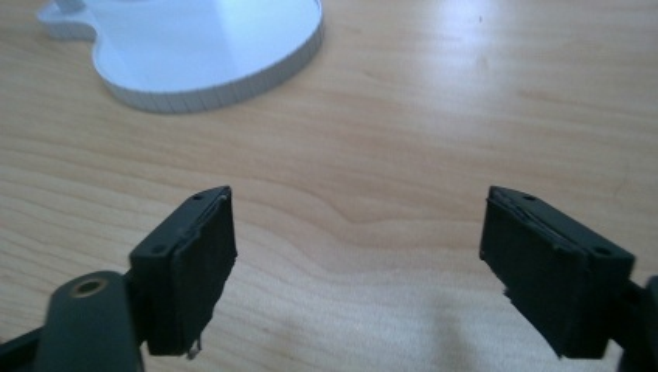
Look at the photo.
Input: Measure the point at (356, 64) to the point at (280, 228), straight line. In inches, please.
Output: 5.1 in
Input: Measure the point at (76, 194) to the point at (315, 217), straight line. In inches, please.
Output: 5.1 in
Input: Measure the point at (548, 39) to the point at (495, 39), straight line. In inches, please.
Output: 1.3 in
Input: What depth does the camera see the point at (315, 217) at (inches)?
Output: 6.1 in
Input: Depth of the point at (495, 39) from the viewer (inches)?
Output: 8.9 in
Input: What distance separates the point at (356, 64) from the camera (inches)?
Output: 8.8 in
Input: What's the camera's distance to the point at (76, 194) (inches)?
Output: 6.9 in
